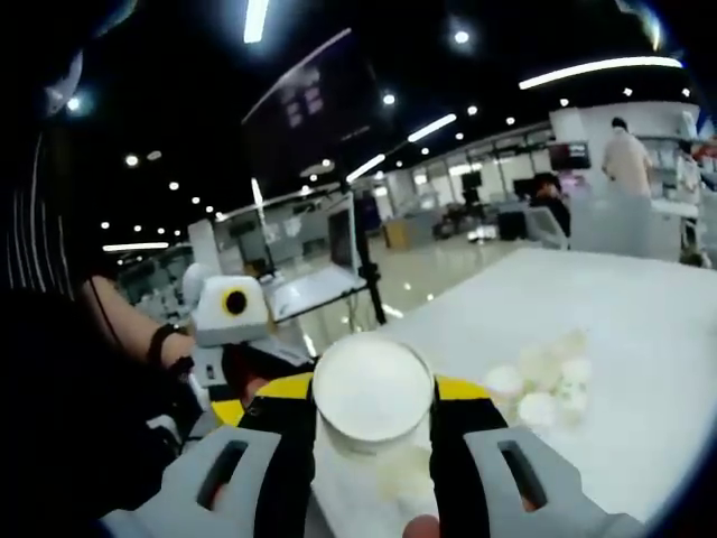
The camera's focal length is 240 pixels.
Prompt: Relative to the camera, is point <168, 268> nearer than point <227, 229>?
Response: yep

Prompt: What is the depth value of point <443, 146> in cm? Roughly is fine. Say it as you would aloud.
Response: four hundred seventy-seven centimetres

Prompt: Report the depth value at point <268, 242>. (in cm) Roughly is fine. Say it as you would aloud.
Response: five hundred thirty-two centimetres

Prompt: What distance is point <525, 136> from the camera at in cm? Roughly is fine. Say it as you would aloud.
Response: three hundred seventy-eight centimetres

